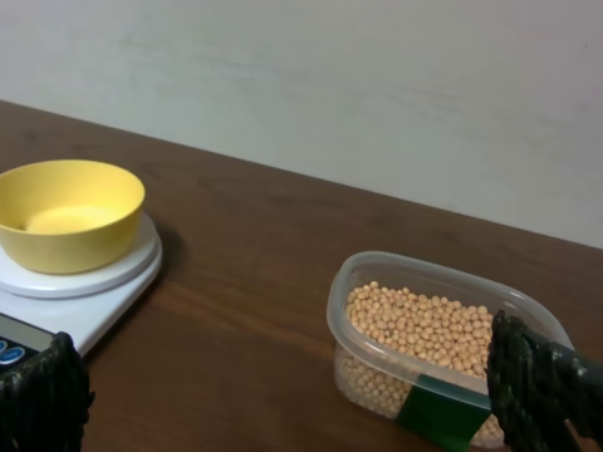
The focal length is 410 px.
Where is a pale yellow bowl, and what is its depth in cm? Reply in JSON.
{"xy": [58, 206], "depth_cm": 36.3}
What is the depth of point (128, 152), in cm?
61.0
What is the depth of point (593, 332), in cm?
40.1
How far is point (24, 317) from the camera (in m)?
0.28
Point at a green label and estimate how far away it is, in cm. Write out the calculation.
Pixel: (444, 416)
Edges: (409, 392), (478, 429)
Size in the image = √((478 − 409)² + (429 − 392)²) = 78 px
Actual size ≈ 4.7 cm
Depth = focal length × actual size ÷ size in the image = 410 × 4.7 ÷ 78 = 24.7 cm
